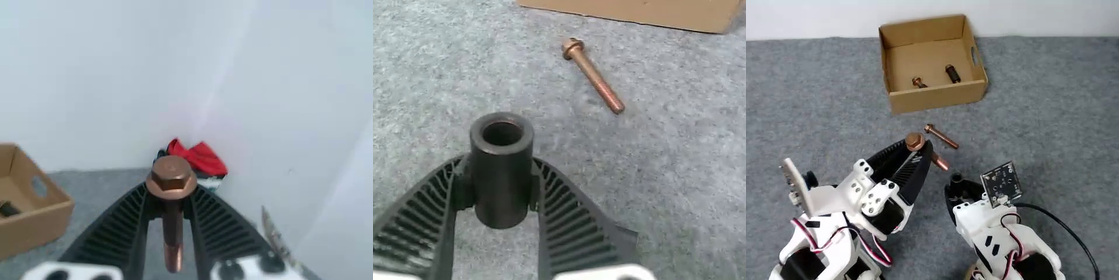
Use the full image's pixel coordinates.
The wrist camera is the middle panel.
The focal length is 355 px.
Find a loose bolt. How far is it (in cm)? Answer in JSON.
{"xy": [592, 74], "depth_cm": 28.3}
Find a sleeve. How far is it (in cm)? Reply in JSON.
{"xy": [500, 169], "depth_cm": 10.7}
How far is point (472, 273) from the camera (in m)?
0.22
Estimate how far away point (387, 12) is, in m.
0.36
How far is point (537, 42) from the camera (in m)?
0.32
